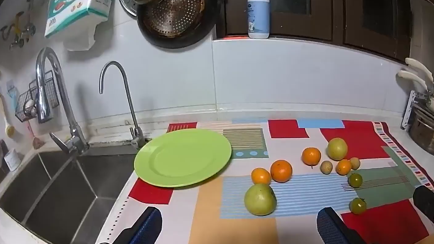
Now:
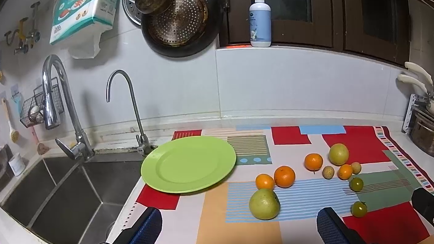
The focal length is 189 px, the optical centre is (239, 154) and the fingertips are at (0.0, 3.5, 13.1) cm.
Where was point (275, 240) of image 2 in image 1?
[270, 237]
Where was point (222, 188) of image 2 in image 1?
[216, 183]
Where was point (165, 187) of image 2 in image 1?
[158, 181]
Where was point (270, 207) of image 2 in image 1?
[266, 203]
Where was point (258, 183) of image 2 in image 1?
[254, 178]
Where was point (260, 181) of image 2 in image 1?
[256, 175]
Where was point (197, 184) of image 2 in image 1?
[191, 178]
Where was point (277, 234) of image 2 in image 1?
[273, 230]
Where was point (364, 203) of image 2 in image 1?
[364, 200]
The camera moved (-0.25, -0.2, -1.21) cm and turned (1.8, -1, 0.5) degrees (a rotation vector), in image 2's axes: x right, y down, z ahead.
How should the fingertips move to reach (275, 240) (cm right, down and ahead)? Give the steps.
Match in image 1: (270, 237)
Lens distortion: small
Without the rotation = (270, 237) rotated by (-1.8, 1, -0.5) degrees = (275, 244)
Parallax in y = 244 - 240 = 4 px, too small to triangulate
Estimated depth: about 25.5 cm
Right of the camera: about 5.2 cm
Down from the camera: about 12.6 cm
Offset = (right, down, depth) - fingertips = (5.2, 12.6, 25.5) - (0.0, 3.5, 13.1) = (5.2, 9.1, 12.4) cm
If I closed now, would that point be between the fingertips? no
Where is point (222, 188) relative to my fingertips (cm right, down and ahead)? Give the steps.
Match in image 1: (216, 183)
Lens distortion: small
Without the rotation = (216, 183) rotated by (-1.8, 1, -0.5) degrees = (220, 189)
Parallax in x = 220 - 222 = -2 px, too small to triangulate
Estimated depth: about 35.7 cm
Right of the camera: about -3.4 cm
Down from the camera: about 6.5 cm
Offset = (right, down, depth) - fingertips = (-3.4, 6.5, 35.7) - (0.0, 3.5, 13.1) = (-3.4, 3.0, 22.6) cm
If I closed now, would that point be between the fingertips? no
